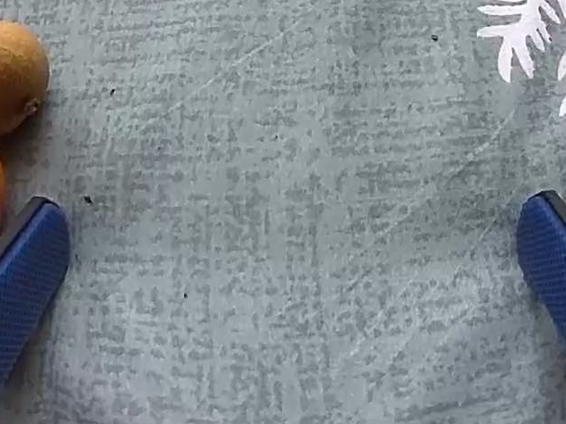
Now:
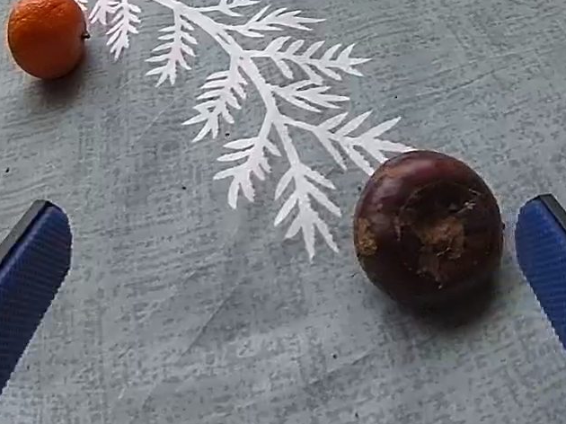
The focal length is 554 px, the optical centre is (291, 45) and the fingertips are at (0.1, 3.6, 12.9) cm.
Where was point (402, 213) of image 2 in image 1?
out of view
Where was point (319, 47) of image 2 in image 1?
out of view
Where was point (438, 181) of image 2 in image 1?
out of view
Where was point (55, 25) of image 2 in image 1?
out of view
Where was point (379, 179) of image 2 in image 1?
out of view
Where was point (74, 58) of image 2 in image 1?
out of view
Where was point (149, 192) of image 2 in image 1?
[385, 36]
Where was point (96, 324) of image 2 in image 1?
[308, 233]
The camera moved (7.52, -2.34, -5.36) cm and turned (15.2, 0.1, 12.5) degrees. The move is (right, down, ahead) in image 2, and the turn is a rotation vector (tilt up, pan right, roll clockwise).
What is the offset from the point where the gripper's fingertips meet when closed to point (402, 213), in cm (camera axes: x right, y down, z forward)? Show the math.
Match in image 1: out of view, so can't triangulate
Depth ≈ 13.6 cm
Right of the camera ≈ 2.8 cm
Down from the camera ≈ 4.3 cm
From the fingertips = (right, down, depth) − fingertips = (2.8, 4.3, 13.6) − (0.1, 3.6, 12.9) = (2.7, 0.7, 0.7) cm
Would the fingertips close on that exact spot? maybe
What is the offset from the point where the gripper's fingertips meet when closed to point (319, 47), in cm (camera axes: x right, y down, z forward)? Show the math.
Match in image 1: out of view, so can't triangulate
Depth ≈ 22.5 cm
Right of the camera = (x − centre x) × depth / focal length = (319 − 291) × 22.5 / 554 = 1.1 cm
Down from the camera = (y − centre y) × depth / focal length = (47 − 45) × 22.5 / 554 = 0.1 cm
From the fingertips = (right, down, depth) − fingertips = (1.1, 0.1, 22.5) − (0.1, 3.6, 12.9) = (1.0, -3.5, 9.6) cm
Would the fingertips close on that exact spot? no
